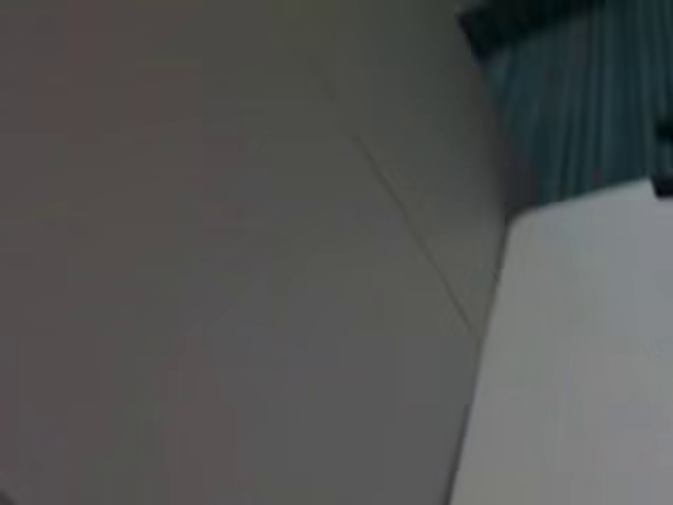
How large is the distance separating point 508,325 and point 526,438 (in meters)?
0.154

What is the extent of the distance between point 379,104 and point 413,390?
277 mm

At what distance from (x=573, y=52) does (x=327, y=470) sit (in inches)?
83.18

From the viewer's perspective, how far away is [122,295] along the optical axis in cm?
34.5

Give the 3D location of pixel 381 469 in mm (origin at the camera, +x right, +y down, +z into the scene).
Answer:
(41, 169, 506)

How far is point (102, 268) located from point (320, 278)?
18.9cm

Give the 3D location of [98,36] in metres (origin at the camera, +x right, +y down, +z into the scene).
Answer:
(-0.132, -0.125, 0.369)

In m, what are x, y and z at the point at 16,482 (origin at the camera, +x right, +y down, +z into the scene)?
(-0.137, 0.100, 0.283)

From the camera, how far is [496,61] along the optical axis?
255.3cm

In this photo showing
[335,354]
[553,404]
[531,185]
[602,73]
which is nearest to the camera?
[335,354]

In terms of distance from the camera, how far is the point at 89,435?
31.4 centimetres

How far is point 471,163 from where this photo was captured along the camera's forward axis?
2.652ft

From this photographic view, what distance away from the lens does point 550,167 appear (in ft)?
5.603

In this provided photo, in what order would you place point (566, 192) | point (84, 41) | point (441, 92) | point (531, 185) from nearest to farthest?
point (84, 41), point (441, 92), point (531, 185), point (566, 192)

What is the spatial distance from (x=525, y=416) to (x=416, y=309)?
0.452ft

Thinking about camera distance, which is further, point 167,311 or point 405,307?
point 405,307

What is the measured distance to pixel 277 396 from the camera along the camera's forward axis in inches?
16.73

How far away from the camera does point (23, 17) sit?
13.17 inches

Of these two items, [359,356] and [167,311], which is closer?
[167,311]

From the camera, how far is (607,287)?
2.174ft

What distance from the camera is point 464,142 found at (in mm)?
802

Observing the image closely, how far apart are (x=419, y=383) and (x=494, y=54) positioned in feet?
7.681

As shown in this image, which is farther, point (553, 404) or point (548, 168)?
point (548, 168)
